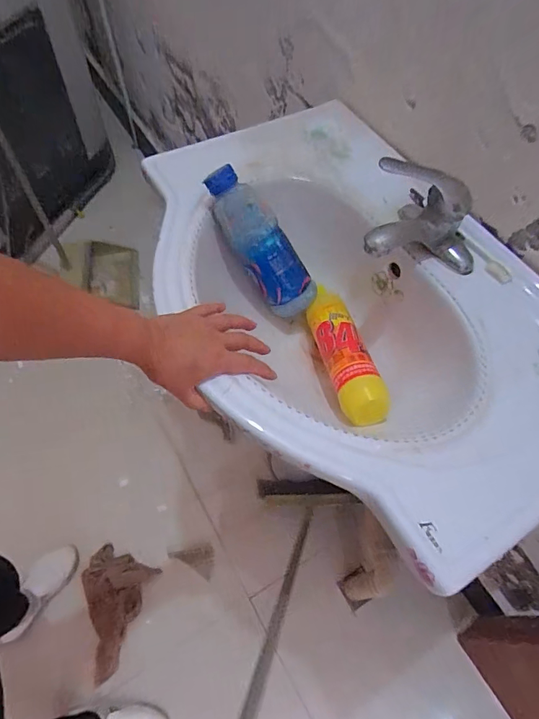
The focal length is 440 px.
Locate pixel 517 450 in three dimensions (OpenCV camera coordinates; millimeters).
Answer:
(250, 92, 443)

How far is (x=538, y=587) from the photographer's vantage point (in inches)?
35.02

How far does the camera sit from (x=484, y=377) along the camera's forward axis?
1.603 ft

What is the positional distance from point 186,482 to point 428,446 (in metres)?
0.952

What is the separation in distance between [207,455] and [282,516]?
277mm

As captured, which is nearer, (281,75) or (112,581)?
(281,75)

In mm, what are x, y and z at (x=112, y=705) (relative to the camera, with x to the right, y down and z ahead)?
(-349, 769, 974)

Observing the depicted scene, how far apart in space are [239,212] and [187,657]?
3.408ft

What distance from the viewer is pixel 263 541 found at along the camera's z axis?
45.31 inches

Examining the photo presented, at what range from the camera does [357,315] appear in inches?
26.24

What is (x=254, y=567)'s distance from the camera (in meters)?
1.135

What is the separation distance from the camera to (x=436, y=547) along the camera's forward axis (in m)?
0.388

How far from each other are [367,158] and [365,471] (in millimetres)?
464

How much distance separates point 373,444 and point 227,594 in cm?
88.5

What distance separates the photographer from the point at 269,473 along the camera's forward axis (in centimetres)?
121.5

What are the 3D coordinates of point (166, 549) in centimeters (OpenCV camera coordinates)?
(-27.4, 50.7, 117.0)

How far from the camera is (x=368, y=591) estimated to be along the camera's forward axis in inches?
43.38

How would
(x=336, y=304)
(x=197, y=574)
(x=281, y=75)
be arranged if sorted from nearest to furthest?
(x=336, y=304) < (x=281, y=75) < (x=197, y=574)

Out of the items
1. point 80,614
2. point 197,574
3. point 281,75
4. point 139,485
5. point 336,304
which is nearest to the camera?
point 336,304

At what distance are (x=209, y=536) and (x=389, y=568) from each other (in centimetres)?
47.0

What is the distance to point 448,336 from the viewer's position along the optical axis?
0.530 m

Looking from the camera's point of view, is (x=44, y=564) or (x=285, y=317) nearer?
(x=285, y=317)

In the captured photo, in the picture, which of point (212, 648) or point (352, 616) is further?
point (352, 616)
